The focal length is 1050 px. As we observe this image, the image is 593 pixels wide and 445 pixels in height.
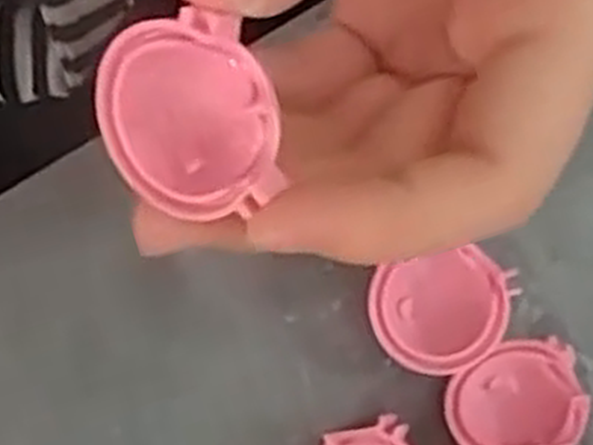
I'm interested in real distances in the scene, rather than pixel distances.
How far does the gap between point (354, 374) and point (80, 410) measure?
0.207 feet

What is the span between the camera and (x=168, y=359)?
0.243 metres

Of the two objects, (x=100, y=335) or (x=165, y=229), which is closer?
(x=165, y=229)

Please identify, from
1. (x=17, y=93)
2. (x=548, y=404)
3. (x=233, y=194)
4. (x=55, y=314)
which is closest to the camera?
(x=233, y=194)

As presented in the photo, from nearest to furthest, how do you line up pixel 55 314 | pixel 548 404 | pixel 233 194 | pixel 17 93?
pixel 233 194
pixel 548 404
pixel 55 314
pixel 17 93

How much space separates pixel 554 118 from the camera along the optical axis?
6.50 inches

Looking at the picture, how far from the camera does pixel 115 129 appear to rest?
16.5 cm

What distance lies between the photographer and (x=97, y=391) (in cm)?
24.4

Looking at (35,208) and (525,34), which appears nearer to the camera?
(525,34)

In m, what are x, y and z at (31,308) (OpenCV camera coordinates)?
(-0.061, 0.020, 0.248)

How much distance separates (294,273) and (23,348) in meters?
0.065

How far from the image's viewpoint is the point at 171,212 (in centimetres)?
16.3

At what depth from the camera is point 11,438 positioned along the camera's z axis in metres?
0.243

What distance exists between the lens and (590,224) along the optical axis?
23.8 cm

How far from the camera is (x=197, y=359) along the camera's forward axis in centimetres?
24.2

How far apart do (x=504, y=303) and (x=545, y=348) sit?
1.5 centimetres

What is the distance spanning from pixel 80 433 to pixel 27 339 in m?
0.025

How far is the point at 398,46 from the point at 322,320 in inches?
2.77

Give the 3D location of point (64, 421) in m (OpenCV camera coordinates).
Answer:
(-0.053, 0.045, 0.243)

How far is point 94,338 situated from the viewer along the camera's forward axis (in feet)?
0.808

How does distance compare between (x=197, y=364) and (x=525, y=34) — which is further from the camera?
(x=197, y=364)

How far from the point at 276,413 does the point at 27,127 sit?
8.86 inches

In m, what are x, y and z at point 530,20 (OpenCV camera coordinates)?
(0.037, -0.032, 0.168)
